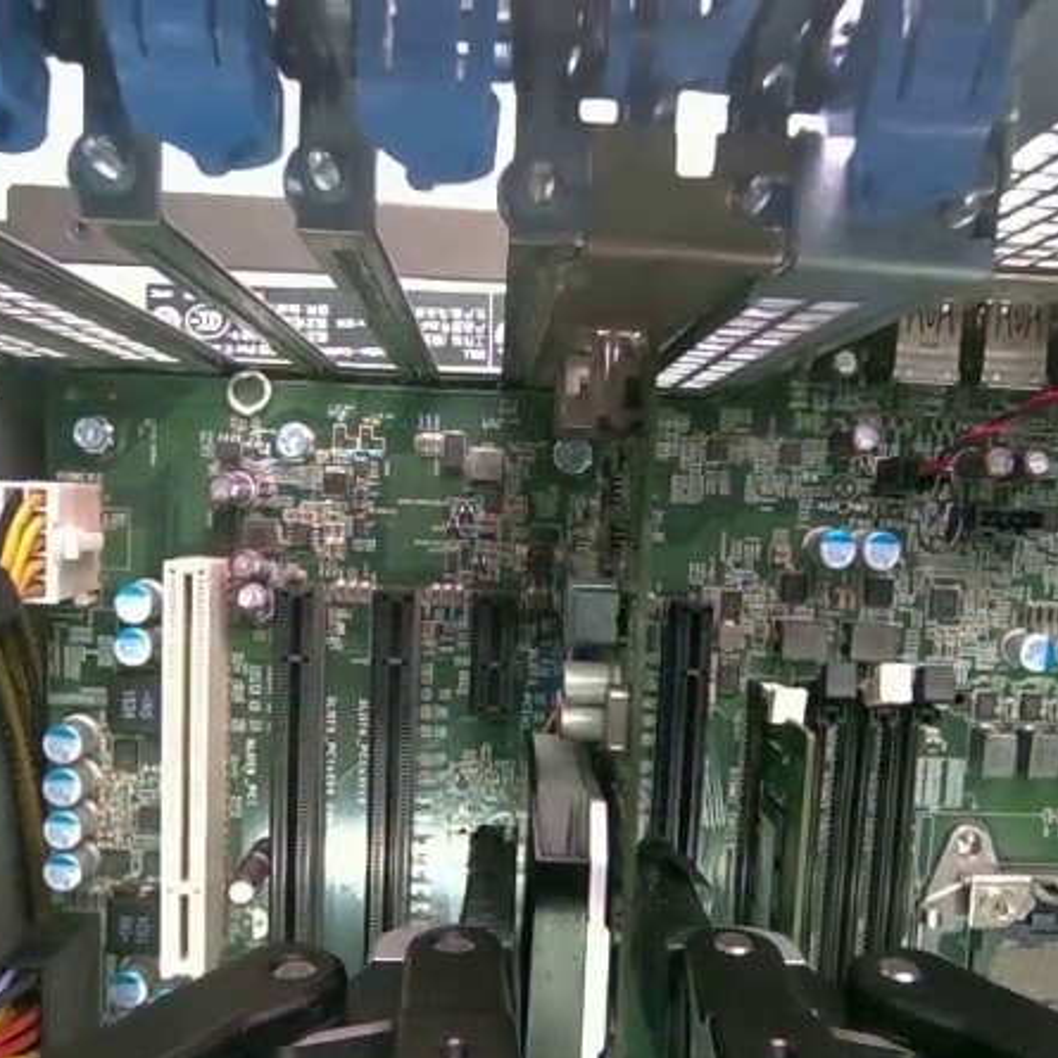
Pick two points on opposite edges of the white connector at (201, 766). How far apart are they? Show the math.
True span ~ 1.2 cm
Opposite edges: (162, 766), (224, 767)
Span in pixels = sqrt((224 - 162)**2 + (767 - 766)**2) = 62 px
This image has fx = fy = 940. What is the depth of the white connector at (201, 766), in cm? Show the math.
Distance = focal length * true span / span in pixels = 940 * 1.2 / 62 = 18.2 cm
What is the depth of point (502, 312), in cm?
13.0
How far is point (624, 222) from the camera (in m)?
0.090
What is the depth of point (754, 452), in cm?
20.1
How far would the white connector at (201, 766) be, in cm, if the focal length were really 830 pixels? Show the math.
Distance = focal length * true span / span in pixels = 830 * 1.2 / 62 = 16.1 cm
